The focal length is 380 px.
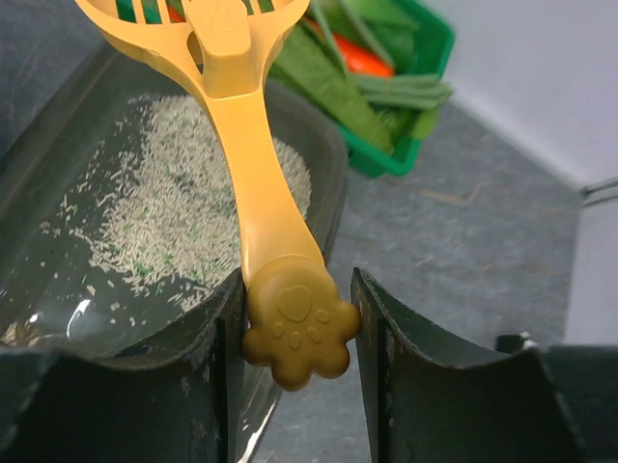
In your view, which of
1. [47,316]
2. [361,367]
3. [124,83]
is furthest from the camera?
[124,83]

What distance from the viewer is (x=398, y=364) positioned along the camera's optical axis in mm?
81

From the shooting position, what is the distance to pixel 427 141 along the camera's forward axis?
521mm

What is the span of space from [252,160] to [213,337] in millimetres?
70

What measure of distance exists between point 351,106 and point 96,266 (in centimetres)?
29.4

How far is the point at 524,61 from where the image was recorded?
50.1cm

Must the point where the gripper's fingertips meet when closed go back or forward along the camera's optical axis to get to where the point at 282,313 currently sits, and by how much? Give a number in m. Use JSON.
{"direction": "back", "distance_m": 0.032}

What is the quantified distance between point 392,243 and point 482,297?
0.15m

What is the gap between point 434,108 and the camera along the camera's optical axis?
1.435 feet

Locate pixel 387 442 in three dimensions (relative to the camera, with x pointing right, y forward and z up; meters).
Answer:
(0.020, 0.092, -0.052)

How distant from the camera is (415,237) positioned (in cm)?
47.8

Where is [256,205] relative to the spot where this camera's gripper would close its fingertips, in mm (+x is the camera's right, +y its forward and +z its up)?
(-16, -17, 27)

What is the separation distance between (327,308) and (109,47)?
29.4 centimetres

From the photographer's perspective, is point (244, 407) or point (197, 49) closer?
point (197, 49)

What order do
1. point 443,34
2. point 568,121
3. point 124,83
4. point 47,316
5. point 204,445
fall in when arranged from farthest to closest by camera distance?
1. point 568,121
2. point 443,34
3. point 124,83
4. point 47,316
5. point 204,445

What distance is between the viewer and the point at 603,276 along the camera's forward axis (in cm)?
57.0

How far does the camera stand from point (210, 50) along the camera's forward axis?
122 mm

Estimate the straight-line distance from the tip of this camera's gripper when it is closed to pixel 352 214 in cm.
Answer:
31.1

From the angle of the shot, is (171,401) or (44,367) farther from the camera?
(171,401)

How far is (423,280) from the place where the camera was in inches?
18.43

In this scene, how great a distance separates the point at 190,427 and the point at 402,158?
40.0 cm

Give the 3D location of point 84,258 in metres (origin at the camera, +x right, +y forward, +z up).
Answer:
(-0.200, 0.336, -0.023)

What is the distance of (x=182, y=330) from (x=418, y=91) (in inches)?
16.37

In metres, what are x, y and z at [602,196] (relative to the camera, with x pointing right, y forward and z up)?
(0.496, 0.628, 0.060)

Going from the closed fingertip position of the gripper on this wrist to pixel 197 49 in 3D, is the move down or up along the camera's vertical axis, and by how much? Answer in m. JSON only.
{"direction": "up", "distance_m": 0.089}

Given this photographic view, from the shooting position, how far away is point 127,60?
322 mm

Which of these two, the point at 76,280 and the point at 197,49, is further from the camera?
the point at 76,280
